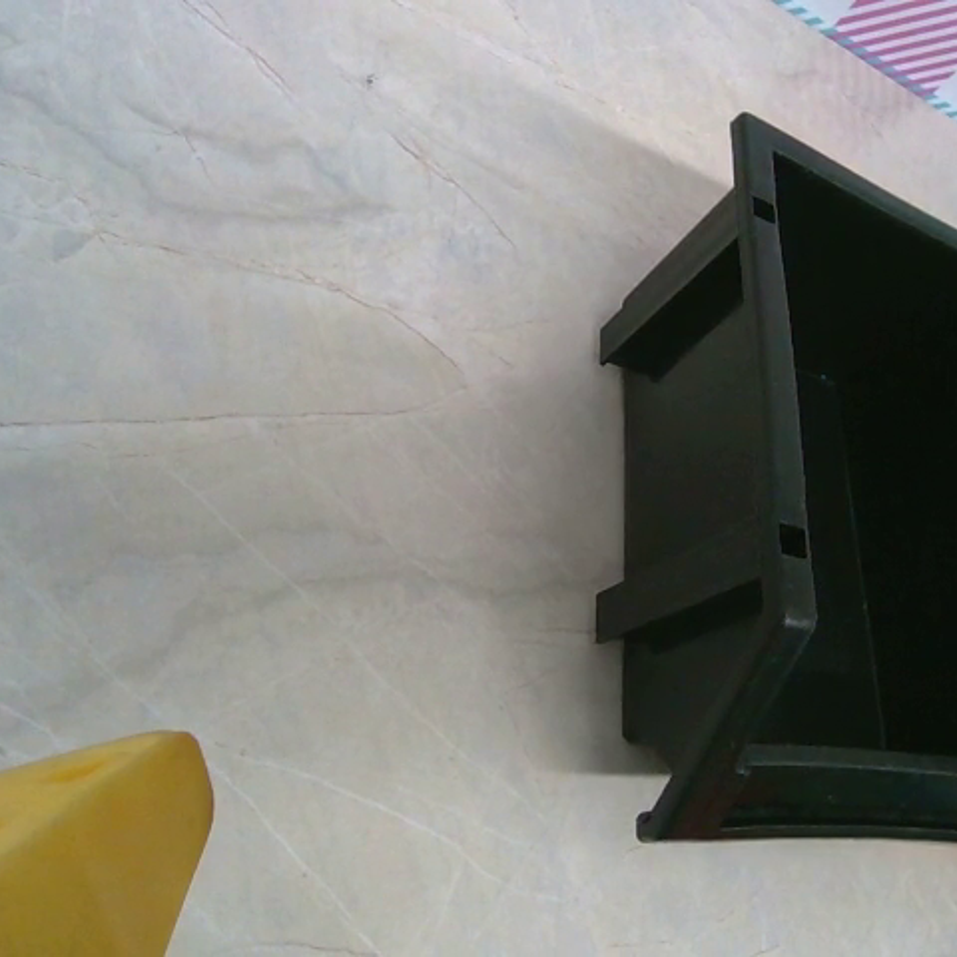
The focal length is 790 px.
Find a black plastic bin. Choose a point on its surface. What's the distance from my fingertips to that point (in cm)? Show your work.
Where the fingertips would meet: pixel (601, 777), depth ~ 9.3 cm
Black plastic bin: pixel (860, 597), depth ~ 27.0 cm
Ahead = object depth - fingertip depth = 27.0 - 9.3 = 17.7 cm
Right of the fingertips ~ 9.1 cm
Down from the fingertips ~ 0.5 cm
Total distance = sqrt(ahead**2 + right**2 + down**2) = sqrt(17.7**2 + 9.1**2 + 0.5**2) = 19.9 cm
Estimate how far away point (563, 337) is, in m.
0.254
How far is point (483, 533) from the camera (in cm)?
21.4
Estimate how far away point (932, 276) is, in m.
0.255
